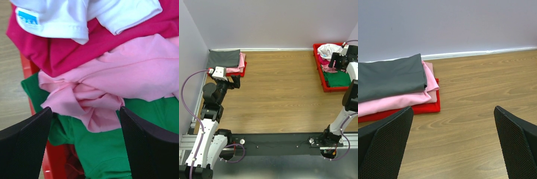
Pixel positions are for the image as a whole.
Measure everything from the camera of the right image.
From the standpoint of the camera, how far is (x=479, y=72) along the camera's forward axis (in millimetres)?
595

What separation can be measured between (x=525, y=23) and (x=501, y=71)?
0.25 meters

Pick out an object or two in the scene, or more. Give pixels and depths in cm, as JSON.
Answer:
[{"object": "dark grey shirt", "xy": [383, 76], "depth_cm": 45.7}, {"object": "folded pink shirt", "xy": [387, 104], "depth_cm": 41.2}]

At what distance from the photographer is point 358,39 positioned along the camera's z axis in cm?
57.2

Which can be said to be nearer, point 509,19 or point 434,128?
point 434,128

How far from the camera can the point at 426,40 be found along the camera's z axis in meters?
0.61

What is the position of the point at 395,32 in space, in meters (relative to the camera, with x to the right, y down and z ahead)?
(-0.198, -0.217, 0.570)

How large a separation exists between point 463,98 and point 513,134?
413 mm

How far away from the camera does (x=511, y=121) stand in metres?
0.10

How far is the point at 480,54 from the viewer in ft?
2.20

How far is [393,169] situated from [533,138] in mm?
98

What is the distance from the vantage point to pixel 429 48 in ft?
2.11

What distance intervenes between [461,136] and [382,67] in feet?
1.13

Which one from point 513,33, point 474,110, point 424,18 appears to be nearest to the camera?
point 474,110

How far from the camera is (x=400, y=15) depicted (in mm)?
528

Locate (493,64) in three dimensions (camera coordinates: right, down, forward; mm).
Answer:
(201, -112, 630)

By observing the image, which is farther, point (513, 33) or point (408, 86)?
point (513, 33)

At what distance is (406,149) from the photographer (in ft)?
1.30
